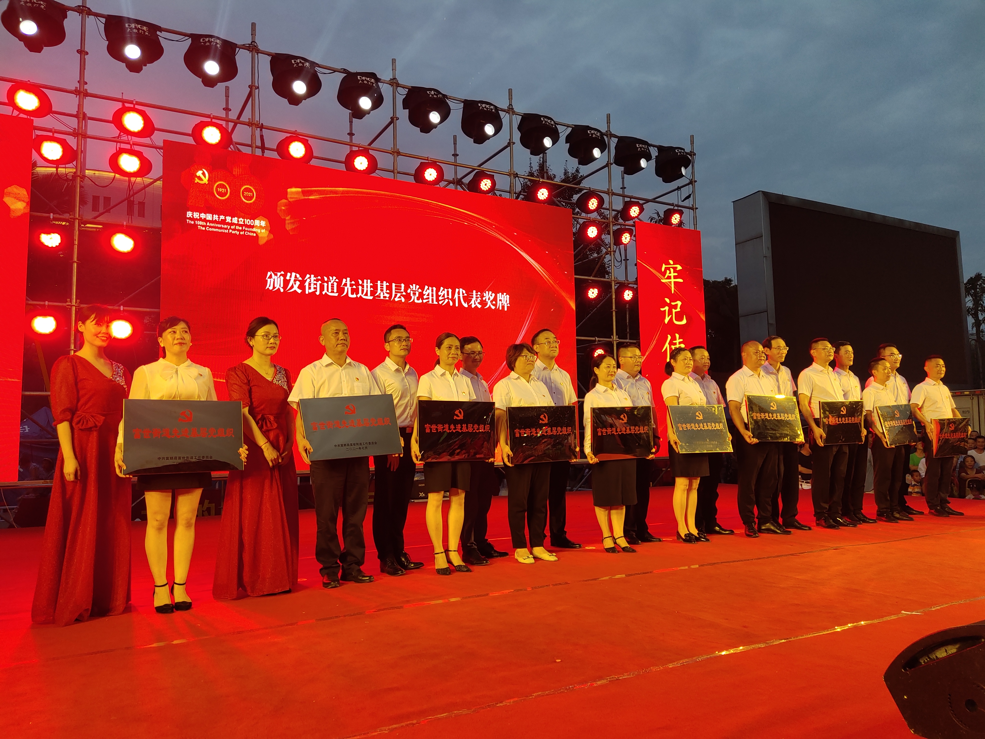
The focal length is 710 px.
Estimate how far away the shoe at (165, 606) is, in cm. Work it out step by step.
Edge pixels: (161, 584), (165, 614)
Physical size across the line of sight ≈ 16.5 cm
Apparent size = sqrt((165 - 161)^2 + (614 - 584)^2) = 30 px
Distance from the camera = focal length * physical size / apparent size = 710 * 16.5 / 30 = 390.5 cm
